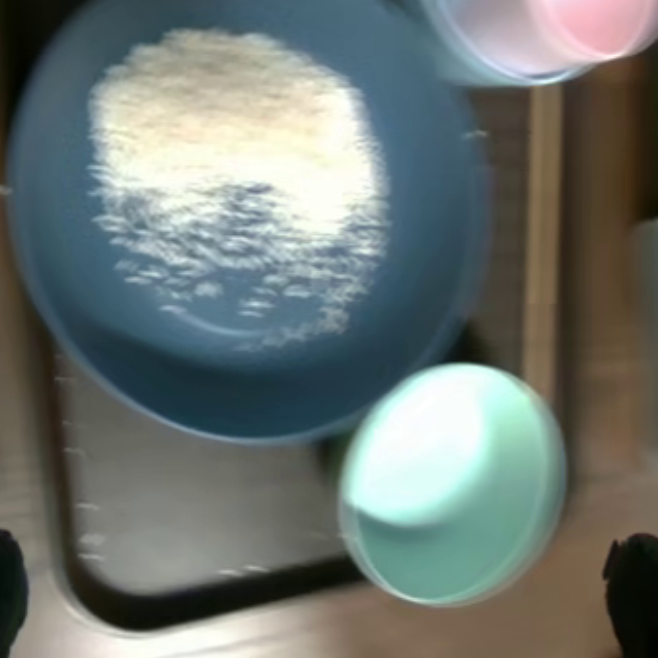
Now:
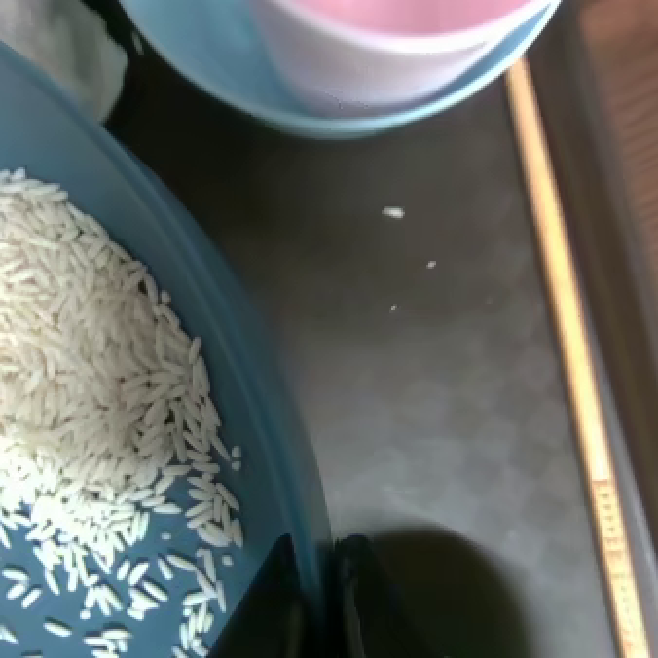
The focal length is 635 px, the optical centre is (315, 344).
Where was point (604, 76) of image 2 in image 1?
[577, 97]
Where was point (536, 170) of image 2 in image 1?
[542, 135]
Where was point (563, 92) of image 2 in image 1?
[559, 99]
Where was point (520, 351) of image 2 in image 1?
[516, 231]
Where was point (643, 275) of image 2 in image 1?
[575, 206]
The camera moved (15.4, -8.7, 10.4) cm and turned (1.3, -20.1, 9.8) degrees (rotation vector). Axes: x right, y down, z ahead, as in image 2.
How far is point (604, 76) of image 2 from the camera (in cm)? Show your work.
Match in image 1: (577, 97)
Lens distortion: small
Without the rotation = (577, 97) rotated by (-1.3, 20.1, -9.8) degrees = (828, -14)
Disparity in x = 828 - 604 = 224 px
Pixels from centre = 828 - 315 = 513 px
Depth = (focal length * move right - pixels from centre * move ahead) / disparity = (635 * 15.4 - 513 * 10.4) / 224 = (9779 - 5335.2) / 224 = 4443.8 / 224 = 19.8 cm
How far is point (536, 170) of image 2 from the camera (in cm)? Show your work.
Match in image 1: (542, 135)
Lens distortion: small
Without the rotation = (542, 135) rotated by (-1.3, 20.1, -9.8) degrees = (787, 45)
Disparity in x = 787 - 536 = 251 px
Pixels from centre = 787 - 315 = 472 px
Depth = (focal length * move right - pixels from centre * move ahead) / disparity = (635 * 15.4 - 472 * 10.4) / 251 = (9779 - 4908.8) / 251 = 4870.2 / 251 = 19.4 cm
